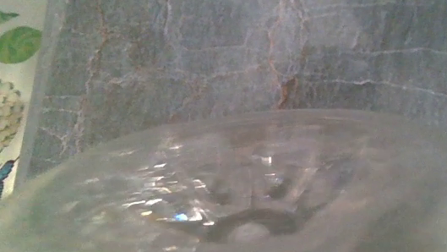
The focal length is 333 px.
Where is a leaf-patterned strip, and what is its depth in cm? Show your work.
Pixel: (17, 45)
Edges: (21, 26), (21, 62)
Span in the image = 62 - 26 = 36 px
Actual span ~ 1.0 cm
Depth = focal length * actual span / span in the image = 333 * 1.0 / 36 = 9.2 cm
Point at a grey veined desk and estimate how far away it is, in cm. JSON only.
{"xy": [279, 28], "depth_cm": 8.6}
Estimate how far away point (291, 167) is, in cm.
8.6
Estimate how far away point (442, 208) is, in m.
0.083
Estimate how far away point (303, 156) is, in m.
0.086
